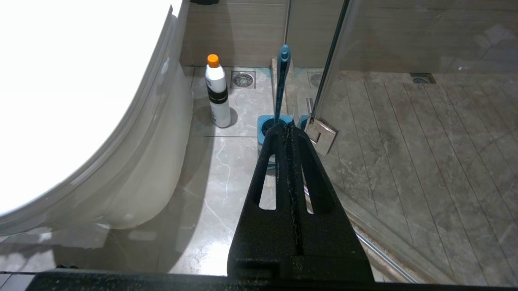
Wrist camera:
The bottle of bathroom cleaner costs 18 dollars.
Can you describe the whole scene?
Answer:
A black gripper extends over a bathroom floor with pale, shiny tiles, and a large white fixture fills the left side. Near the wall are a bottle and a blue item with a long handle. On the right, a glass panel separates off an area with darker, grooved flooring.
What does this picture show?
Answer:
It shows a tiled bathroom floor seen from above, with a black gripper reaching into view near a white fixture and a glass panel.
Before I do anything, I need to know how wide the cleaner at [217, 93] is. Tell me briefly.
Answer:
Something like 2.4 in.
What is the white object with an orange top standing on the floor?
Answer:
It is a plastic bottle.
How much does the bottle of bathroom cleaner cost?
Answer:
It costs 18 dollars.
